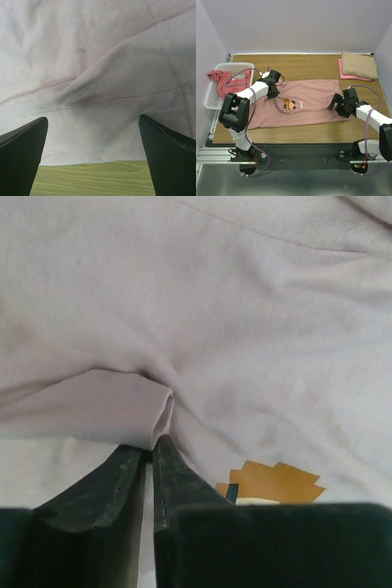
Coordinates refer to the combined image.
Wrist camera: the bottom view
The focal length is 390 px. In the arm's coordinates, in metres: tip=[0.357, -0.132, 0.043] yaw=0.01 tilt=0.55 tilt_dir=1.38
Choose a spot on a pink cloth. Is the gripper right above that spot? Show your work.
Pink cloth: pixel (143, 403)
Spot straight below the gripper: (144, 412)
Offset right in the picture ≈ -0.002 m
Offset up in the picture ≈ 0.012 m
Picture right, in the arm's axes = (cos(yaw), sin(yaw)) = (cos(0.01), sin(0.01)) = (1.000, 0.010)
Picture up, in the arm's axes = (-sin(yaw), cos(yaw)) = (-0.010, 1.000)
Move = offset right * picture right + offset up * picture up = -0.002 * (1.000, 0.010) + 0.012 * (-0.010, 1.000) = (-0.002, 0.012) m
New position = tip + move = (0.357, -0.132) + (-0.002, 0.012) = (0.355, -0.120) m
Distance to move = sqrt((-0.002)^2 + 0.012^2) = 0.012 m
Lined up (within 0.02 m)? 0.012 < 0.02, so yes
